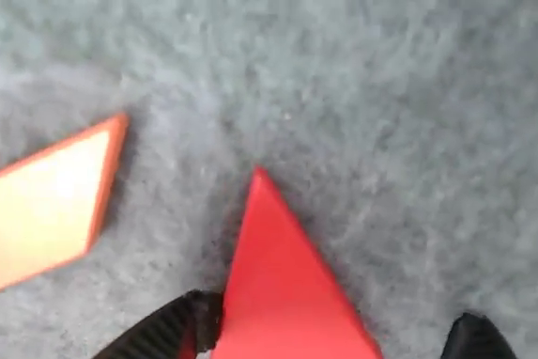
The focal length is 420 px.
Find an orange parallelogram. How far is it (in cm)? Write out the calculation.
Location: (29, 218)
Edges: (9, 166), (56, 266)
Span in the image = √((56 − 9)² + (266 − 166)²) = 110 px
True span ≈ 2.5 cm
Depth = focal length × true span ÷ span in the image = 420 × 2.5 ÷ 110 = 9.5 cm
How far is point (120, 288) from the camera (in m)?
0.115
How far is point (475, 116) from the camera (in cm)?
8.9
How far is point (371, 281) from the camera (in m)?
0.110
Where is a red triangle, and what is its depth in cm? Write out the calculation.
Location: (295, 345)
Edges: (224, 308), (377, 344)
Span in the image = √((377 − 224)² + (344 − 308)²) = 157 px
True span ≈ 4.3 cm
Depth = focal length × true span ÷ span in the image = 420 × 4.3 ÷ 157 = 11.5 cm
